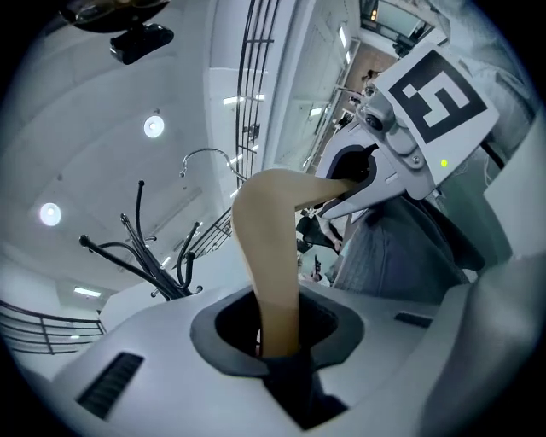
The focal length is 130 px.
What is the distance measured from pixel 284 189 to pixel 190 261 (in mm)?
266

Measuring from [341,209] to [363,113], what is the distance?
0.326 ft

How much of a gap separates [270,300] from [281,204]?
0.07 meters

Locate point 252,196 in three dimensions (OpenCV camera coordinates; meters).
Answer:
(-0.016, -0.017, 0.099)

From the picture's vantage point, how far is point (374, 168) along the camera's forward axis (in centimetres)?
9.9

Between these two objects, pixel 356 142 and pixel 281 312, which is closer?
pixel 281 312

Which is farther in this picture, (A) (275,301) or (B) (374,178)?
(B) (374,178)

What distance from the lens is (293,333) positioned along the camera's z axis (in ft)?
0.25

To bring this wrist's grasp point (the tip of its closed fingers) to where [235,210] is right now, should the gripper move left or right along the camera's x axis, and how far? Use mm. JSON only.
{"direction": "left", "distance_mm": 36}

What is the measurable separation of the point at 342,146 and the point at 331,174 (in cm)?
3.4

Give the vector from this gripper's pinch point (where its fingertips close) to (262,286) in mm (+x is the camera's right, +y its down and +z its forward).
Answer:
(-15, -9, -32)

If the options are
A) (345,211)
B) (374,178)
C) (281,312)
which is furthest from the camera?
(345,211)

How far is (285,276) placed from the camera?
0.08m

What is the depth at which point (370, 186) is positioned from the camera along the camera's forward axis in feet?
0.34

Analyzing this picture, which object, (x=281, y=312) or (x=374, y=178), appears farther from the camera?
(x=374, y=178)

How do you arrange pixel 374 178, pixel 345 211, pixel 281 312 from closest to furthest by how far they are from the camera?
1. pixel 281 312
2. pixel 374 178
3. pixel 345 211

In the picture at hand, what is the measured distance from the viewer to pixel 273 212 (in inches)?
3.90

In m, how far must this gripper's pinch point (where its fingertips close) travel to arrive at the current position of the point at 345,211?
0.10

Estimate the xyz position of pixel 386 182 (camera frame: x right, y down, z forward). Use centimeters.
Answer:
(10.5, -3.3, 9.3)

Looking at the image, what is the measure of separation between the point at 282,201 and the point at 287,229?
0.02 meters

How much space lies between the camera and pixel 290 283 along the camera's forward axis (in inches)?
3.23

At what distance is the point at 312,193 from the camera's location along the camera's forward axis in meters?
0.12

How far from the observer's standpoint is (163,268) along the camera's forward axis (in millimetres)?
276

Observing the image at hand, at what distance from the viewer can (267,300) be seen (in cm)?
7.7

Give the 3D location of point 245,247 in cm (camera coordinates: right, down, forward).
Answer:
(-1.9, 2.0, 8.6)

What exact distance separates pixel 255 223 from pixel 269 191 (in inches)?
1.14
